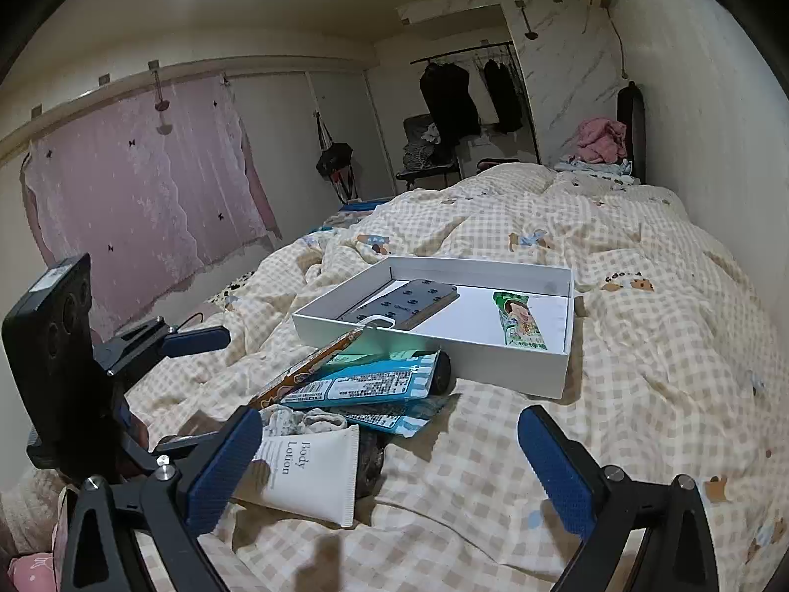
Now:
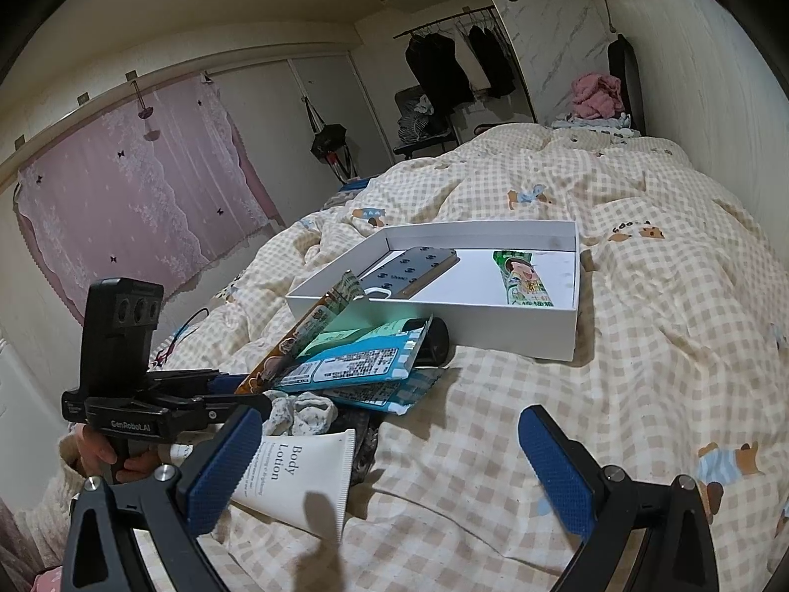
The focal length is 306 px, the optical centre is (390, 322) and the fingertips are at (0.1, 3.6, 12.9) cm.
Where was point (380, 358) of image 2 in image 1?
[397, 380]
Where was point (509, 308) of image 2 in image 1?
[506, 347]
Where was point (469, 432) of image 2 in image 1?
[469, 456]
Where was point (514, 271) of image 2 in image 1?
[513, 313]
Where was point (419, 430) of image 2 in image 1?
[423, 452]
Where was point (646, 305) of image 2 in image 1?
[630, 351]
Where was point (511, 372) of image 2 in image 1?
[507, 405]
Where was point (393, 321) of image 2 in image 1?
[401, 350]
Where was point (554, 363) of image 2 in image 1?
[544, 400]
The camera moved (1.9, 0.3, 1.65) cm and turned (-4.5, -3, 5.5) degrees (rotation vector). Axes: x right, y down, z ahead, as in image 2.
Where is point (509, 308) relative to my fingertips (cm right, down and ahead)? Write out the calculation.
Match in image 1: (506, 347)
Lens distortion: too large to triangulate
Estimated depth: about 17.4 cm
Right of the camera: about 7.1 cm
Down from the camera: about -0.9 cm
Offset = (right, down, depth) - fingertips = (7.1, -0.9, 17.4) - (0.1, 3.6, 12.9) = (7.0, -4.5, 4.5) cm
Is that point where the fingertips would close? no
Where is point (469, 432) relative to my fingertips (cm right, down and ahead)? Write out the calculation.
Match in image 1: (469, 456)
Lens distortion: too large to triangulate
Estimated depth: about 13.5 cm
Right of the camera: about 3.7 cm
Down from the camera: about 5.2 cm
Offset = (right, down, depth) - fingertips = (3.7, 5.2, 13.5) - (0.1, 3.6, 12.9) = (3.6, 1.6, 0.6) cm
Is that point where the fingertips would close? maybe
